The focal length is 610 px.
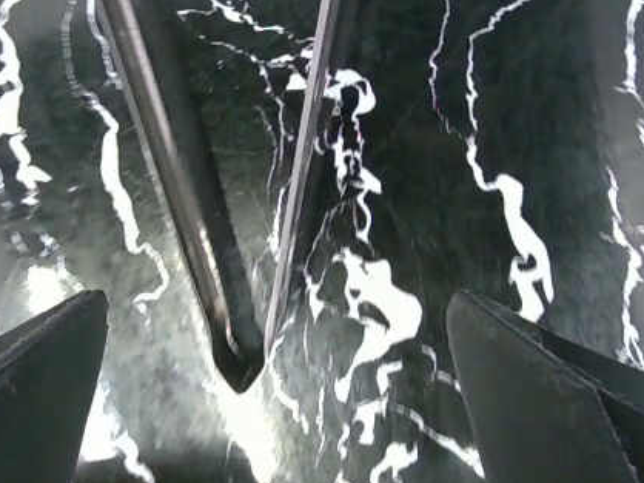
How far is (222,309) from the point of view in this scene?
0.236 meters

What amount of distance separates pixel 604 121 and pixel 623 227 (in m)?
0.036

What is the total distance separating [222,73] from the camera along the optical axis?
215 millimetres

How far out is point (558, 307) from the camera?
21.4 centimetres

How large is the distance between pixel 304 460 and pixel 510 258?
114 millimetres

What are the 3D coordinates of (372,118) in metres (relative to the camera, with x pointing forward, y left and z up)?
(0.210, -0.017, 0.043)

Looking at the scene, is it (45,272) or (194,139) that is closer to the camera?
(194,139)

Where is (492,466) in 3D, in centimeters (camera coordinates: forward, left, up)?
(12.3, -3.4, -4.5)

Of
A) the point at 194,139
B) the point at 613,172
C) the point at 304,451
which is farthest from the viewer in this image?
the point at 304,451

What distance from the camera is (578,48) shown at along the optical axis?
0.639 feet

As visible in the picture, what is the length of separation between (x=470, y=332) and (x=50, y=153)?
180 mm

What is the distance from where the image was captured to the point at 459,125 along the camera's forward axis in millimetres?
206

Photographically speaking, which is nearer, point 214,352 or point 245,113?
point 245,113

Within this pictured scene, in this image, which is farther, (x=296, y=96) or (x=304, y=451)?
(x=304, y=451)

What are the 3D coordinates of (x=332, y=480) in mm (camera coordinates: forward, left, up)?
(245, -4, -96)

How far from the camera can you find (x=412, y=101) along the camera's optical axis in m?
0.206

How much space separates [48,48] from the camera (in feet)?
0.733

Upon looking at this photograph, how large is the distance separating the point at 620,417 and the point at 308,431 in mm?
177

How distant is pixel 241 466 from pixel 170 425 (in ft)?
0.112

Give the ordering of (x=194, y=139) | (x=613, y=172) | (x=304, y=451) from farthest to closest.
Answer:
(x=304, y=451) > (x=194, y=139) > (x=613, y=172)

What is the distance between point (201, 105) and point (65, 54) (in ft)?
0.190

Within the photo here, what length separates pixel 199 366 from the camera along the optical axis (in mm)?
243

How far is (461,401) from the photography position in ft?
0.748
